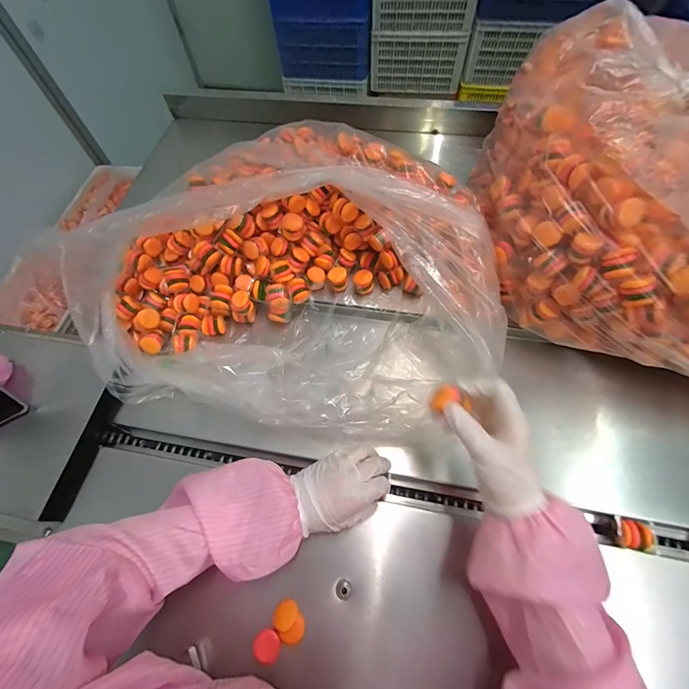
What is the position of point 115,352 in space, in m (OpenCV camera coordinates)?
(-0.321, 0.012, 0.474)

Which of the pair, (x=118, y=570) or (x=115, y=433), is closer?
(x=118, y=570)

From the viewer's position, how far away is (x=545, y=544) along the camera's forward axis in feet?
0.888

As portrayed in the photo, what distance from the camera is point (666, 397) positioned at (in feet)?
1.806

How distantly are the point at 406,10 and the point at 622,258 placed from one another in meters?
1.846

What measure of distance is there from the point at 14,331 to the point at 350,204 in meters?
0.605

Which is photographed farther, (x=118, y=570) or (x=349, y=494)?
(x=349, y=494)

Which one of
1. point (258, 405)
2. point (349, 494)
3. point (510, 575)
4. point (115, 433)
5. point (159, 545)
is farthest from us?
point (115, 433)

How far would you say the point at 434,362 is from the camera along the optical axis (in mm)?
522

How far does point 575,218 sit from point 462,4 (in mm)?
1765

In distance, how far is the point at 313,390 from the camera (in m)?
0.456

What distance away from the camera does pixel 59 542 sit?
0.293 metres

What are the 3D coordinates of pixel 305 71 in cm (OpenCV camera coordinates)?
(-20.6, -140.9, 176.0)

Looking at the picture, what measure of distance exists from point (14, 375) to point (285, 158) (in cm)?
51.4

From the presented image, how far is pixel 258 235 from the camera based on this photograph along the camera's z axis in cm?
53.8

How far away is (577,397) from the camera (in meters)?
0.657

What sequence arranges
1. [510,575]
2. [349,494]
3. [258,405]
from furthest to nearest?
[258,405] → [349,494] → [510,575]

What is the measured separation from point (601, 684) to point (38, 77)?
2.232 meters

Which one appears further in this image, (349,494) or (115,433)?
(115,433)

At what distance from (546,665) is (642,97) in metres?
0.534

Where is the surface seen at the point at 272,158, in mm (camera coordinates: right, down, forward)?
(-116, -299, 547)

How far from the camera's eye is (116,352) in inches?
18.66

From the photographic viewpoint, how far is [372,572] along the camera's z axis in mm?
407
